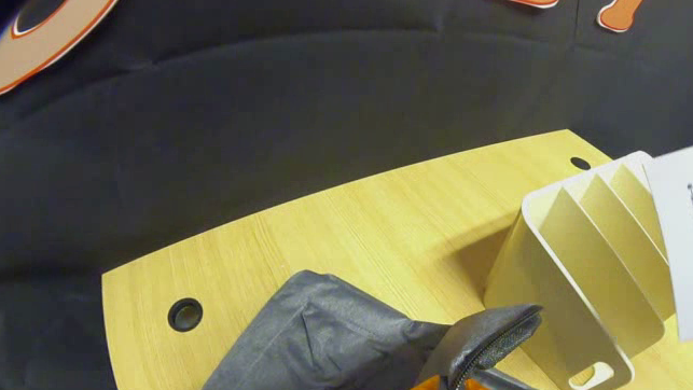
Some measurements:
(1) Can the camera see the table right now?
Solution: Yes.
